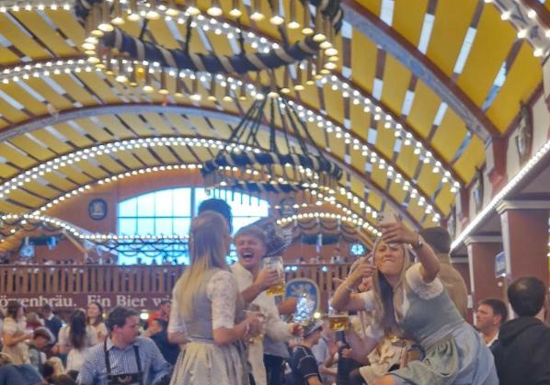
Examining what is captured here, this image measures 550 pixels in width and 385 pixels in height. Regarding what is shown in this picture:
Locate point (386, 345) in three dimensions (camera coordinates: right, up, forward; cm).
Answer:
(50, -68, 463)

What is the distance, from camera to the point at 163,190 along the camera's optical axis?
36071 millimetres

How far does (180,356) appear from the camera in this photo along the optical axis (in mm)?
4052

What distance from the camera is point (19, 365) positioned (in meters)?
6.60

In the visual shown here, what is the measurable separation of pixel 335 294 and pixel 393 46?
10.2 meters

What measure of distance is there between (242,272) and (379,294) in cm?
117

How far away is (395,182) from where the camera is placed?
23.2 metres

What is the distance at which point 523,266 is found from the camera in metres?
13.2

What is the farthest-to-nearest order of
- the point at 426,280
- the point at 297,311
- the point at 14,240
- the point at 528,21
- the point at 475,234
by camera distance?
the point at 14,240 → the point at 475,234 → the point at 528,21 → the point at 297,311 → the point at 426,280

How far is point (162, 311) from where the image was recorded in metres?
9.99

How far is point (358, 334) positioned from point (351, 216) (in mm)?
26799

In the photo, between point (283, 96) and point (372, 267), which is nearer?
point (372, 267)

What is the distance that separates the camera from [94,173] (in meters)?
32.6

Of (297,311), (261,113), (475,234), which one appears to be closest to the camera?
(297,311)

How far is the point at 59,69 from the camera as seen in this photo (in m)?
20.4

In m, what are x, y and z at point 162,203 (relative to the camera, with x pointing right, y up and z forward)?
(-3.89, -0.38, 36.09)

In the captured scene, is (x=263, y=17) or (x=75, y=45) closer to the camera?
(x=263, y=17)

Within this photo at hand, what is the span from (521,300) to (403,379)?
73cm

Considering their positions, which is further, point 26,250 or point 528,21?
point 26,250

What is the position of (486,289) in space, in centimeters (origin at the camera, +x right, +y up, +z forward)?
(367, -169, 1799)

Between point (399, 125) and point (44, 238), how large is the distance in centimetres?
1253

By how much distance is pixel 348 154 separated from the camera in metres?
24.1

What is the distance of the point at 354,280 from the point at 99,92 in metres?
20.5
